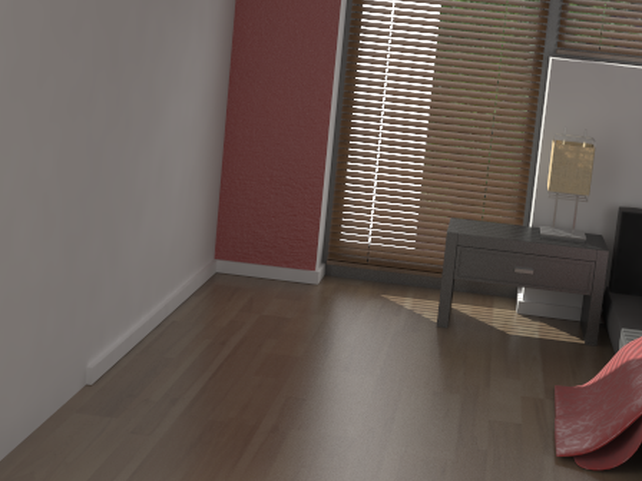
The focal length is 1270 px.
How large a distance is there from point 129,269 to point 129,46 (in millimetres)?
855

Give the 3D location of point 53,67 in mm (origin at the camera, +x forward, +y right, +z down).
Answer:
(3681, -767, -497)

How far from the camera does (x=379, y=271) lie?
249 inches

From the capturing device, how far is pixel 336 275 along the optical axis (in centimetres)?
636

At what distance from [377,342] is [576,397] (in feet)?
3.05

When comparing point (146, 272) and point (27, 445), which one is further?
point (146, 272)

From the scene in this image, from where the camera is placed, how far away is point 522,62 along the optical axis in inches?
237

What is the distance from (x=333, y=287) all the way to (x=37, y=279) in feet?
8.27

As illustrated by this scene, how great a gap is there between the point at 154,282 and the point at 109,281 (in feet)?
2.03

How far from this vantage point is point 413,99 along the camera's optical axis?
6.14 m

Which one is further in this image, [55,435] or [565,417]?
[565,417]

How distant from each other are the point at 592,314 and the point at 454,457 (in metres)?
1.68

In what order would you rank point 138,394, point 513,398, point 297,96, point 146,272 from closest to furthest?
point 138,394
point 513,398
point 146,272
point 297,96

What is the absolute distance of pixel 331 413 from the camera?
432 cm

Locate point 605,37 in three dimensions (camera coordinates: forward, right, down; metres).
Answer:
(6.00, 1.36, -0.97)

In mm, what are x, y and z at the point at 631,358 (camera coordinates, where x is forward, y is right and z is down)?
(4540, 1116, 425)

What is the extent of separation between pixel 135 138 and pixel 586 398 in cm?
188

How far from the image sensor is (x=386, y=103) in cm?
616

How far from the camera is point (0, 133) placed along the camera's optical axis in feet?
11.0

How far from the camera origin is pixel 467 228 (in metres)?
5.63

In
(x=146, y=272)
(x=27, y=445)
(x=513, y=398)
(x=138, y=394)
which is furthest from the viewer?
(x=146, y=272)

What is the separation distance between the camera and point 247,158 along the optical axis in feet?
20.0

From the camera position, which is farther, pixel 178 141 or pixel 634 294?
pixel 634 294
